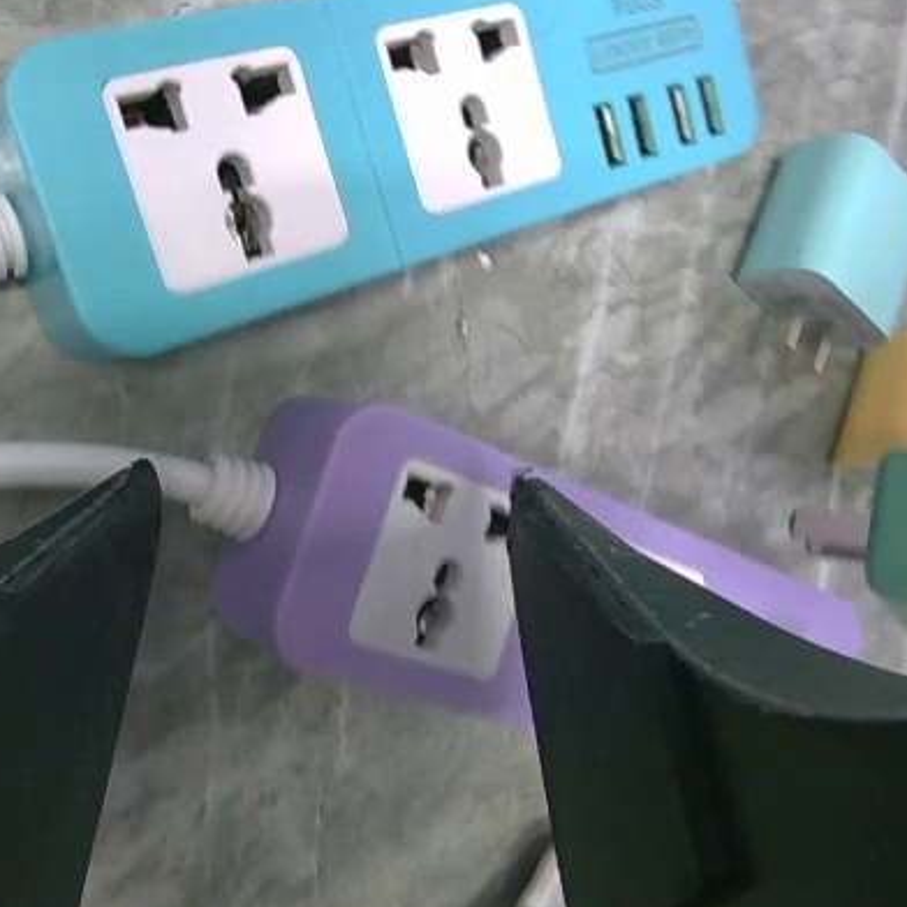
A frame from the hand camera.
<question>If this photo were printed on thin paper and viewed from the front, which side would the blue power strip be on, left or right?
(a) left (b) right</question>
<answer>(a) left</answer>
<question>Suppose the teal adapter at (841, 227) slid a tiny bit left within the picture. Would its on-screen distance from the blue power strip grow?
(a) no (b) yes</question>
<answer>(a) no</answer>
<question>If the gripper slid straight sideways into the teal adapter, which side of the teal adapter, as the camera sees it, would take the hit, left or right?
(a) right (b) left</question>
<answer>(b) left</answer>
<question>If the blue power strip and the teal adapter were towed in a line straight toward the camera, would the teal adapter be in front?
(a) no (b) yes</question>
<answer>(a) no</answer>
